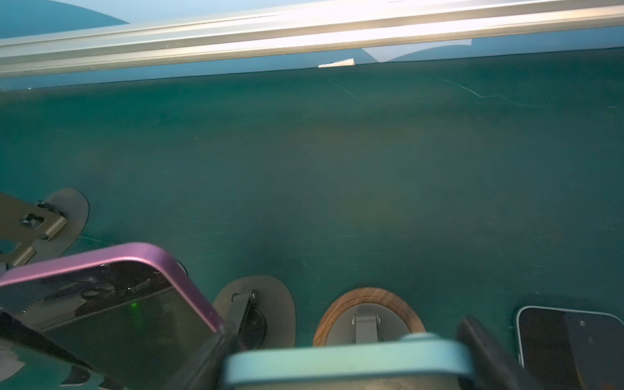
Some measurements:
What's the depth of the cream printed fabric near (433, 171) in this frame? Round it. Not in frame.
At which pixel can you see the purple-framed phone, and how far away, in millimeters? (117, 304), 129 mm
Checking: how far is point (602, 79) from my camera right now? Roughly is fine. Approximately 244 mm.
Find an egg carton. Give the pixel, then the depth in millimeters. Can't see any egg carton.
